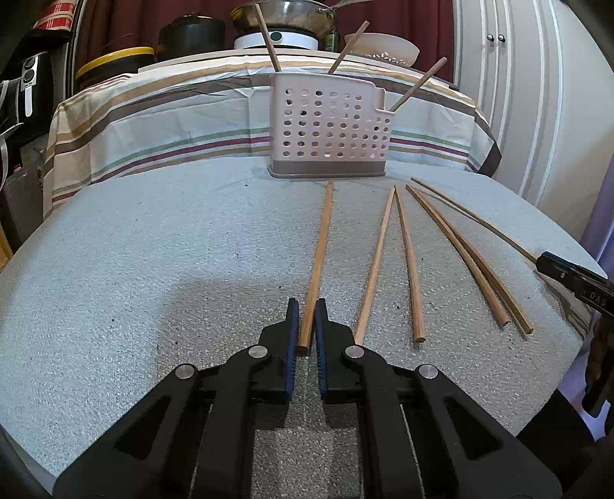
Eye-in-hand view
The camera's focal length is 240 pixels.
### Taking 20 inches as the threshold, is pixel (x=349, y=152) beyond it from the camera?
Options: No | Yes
No

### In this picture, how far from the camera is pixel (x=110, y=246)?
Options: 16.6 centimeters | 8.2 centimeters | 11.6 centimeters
16.6 centimeters

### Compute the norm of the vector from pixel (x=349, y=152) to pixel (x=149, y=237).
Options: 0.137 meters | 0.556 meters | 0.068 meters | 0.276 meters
0.276 meters

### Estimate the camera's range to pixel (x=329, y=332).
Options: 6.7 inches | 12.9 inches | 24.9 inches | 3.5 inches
3.5 inches

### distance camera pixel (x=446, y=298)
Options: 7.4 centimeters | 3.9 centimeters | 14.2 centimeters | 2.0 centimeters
14.2 centimeters

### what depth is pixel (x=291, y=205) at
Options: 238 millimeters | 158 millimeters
238 millimeters

